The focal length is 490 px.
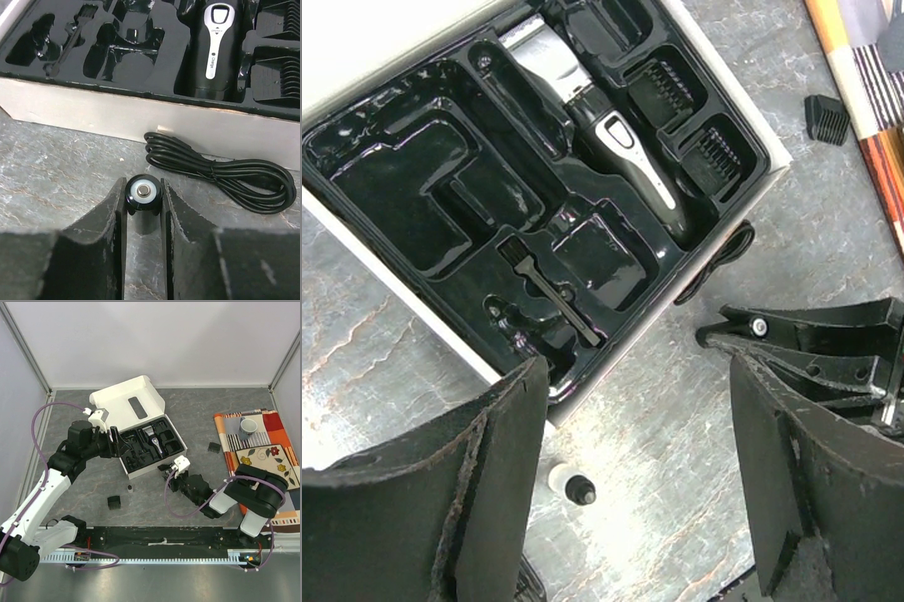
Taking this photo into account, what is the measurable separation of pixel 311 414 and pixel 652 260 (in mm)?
221

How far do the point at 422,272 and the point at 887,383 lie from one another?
0.280 m

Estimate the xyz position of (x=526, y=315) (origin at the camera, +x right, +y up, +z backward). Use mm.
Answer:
(-44, -8, -288)

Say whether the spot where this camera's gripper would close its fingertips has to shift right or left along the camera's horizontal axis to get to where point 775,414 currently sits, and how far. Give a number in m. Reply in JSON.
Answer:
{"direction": "right", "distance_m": 0.023}

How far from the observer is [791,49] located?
46.5cm

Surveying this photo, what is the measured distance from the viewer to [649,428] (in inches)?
14.48

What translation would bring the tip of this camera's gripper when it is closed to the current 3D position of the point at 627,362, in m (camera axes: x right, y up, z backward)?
(0.008, -0.027, -0.218)

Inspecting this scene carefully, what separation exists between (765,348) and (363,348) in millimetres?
252

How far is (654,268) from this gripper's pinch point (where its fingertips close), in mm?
186

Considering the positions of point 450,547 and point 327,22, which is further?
point 327,22

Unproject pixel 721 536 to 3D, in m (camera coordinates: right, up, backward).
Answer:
(0.094, -0.188, -0.382)

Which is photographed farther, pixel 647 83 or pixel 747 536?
pixel 747 536

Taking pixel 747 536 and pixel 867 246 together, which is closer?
pixel 747 536

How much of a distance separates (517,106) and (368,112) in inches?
3.21

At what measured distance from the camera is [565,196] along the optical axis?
31.1 cm

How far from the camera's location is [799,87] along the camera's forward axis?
46.4 cm

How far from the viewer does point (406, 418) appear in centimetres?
30.7

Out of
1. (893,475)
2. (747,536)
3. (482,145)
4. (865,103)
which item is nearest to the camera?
(893,475)

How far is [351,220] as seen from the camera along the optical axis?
0.842ft

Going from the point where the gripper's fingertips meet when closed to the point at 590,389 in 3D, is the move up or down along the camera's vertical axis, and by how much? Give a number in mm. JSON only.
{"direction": "down", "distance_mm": 33}

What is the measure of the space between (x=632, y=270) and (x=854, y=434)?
257mm

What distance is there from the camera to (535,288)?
0.292m

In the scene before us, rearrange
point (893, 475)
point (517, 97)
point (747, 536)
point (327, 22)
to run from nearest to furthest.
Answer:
point (893, 475)
point (327, 22)
point (517, 97)
point (747, 536)

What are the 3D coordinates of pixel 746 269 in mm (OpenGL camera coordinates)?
(125, 28, -418)

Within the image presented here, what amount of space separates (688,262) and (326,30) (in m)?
0.236

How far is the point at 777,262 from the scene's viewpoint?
0.432 m

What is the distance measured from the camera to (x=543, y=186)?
0.320 m
